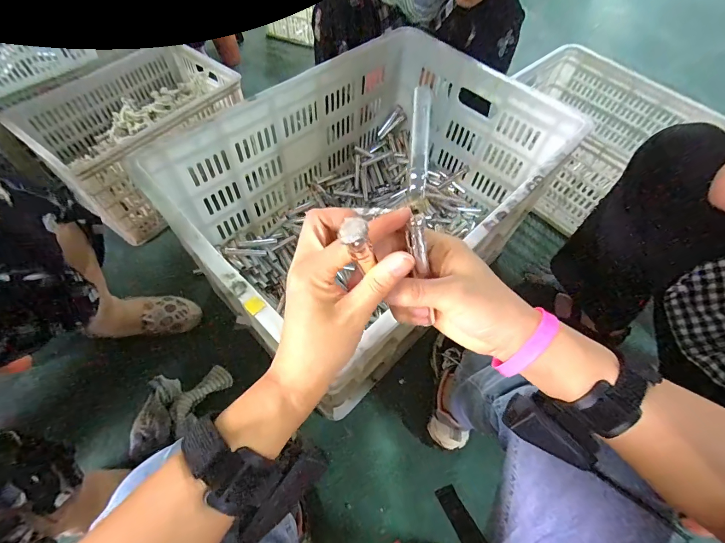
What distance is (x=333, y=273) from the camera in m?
0.221

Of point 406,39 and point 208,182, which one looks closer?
point 208,182

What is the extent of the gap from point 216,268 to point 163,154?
0.251 m

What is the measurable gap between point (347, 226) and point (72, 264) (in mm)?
517

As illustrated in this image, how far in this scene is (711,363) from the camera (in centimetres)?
46.8

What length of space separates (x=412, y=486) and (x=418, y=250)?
23.57 inches

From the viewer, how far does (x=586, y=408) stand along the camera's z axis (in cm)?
25.0

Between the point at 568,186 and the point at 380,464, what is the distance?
826mm

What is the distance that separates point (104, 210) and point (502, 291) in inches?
35.61

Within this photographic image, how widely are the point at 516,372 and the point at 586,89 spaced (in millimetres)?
1099

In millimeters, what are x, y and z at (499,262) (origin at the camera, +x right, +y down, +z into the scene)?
(391, -24, 973)

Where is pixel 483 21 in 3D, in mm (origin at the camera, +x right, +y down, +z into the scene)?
(265, -548, 749)

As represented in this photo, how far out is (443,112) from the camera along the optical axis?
32.43 inches

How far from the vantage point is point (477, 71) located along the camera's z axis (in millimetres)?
704

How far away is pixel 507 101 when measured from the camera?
696 millimetres

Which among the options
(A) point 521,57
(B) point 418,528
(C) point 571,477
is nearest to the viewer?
(C) point 571,477

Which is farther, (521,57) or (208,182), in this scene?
(521,57)

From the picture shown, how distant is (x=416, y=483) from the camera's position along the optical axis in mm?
663

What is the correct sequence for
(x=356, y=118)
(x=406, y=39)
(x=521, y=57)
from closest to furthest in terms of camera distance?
(x=406, y=39)
(x=356, y=118)
(x=521, y=57)

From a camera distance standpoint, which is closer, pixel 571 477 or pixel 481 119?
pixel 571 477

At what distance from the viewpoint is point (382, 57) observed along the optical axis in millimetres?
746

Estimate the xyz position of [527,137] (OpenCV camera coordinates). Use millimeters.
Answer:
(342, -279, 712)

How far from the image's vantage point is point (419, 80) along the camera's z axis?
31.85 inches
